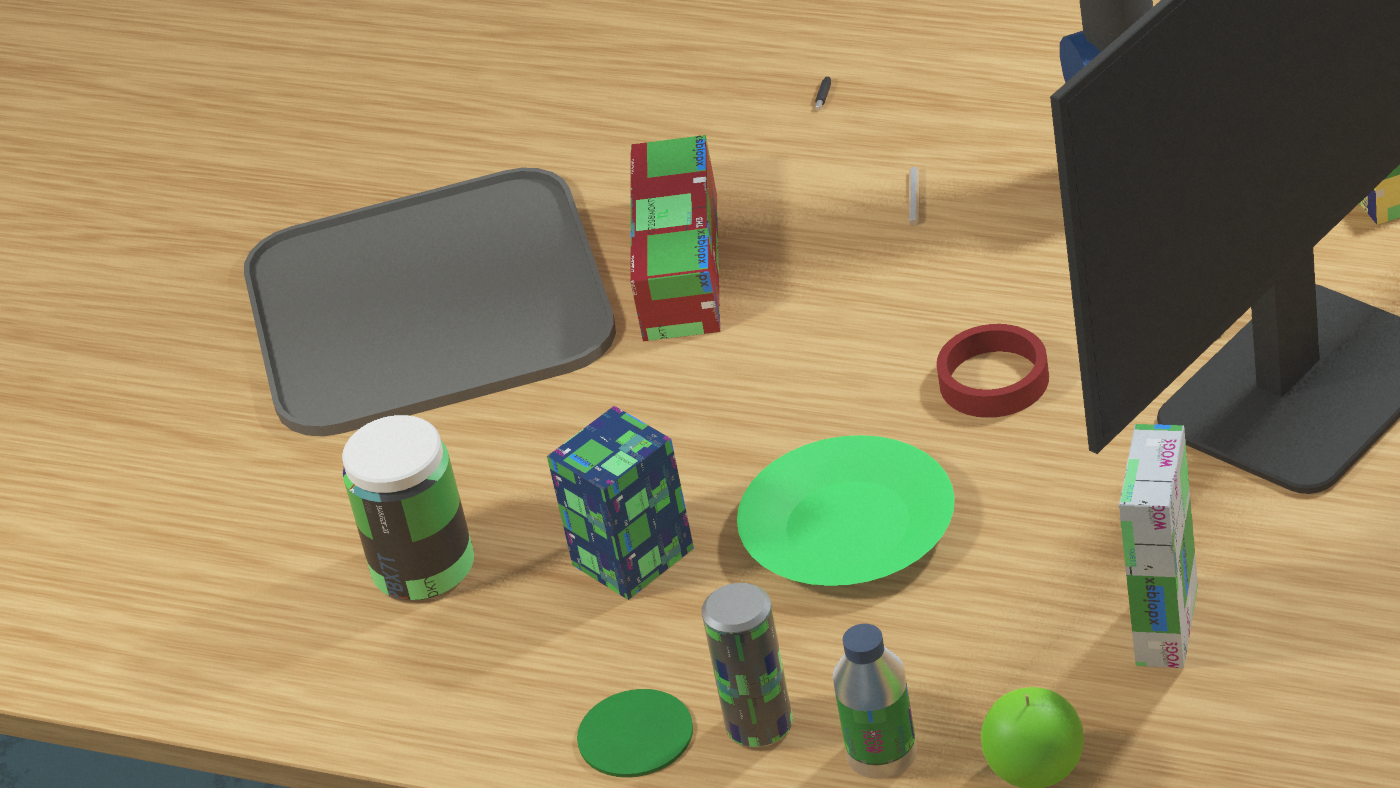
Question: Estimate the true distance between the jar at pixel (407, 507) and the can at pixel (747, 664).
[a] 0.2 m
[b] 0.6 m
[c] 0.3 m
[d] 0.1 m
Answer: [c] 0.3 m

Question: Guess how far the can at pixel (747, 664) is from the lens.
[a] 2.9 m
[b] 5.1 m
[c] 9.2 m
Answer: [a] 2.9 m

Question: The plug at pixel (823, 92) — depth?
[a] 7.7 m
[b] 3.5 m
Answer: [b] 3.5 m

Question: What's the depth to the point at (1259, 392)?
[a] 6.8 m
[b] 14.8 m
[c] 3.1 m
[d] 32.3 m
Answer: [c] 3.1 m

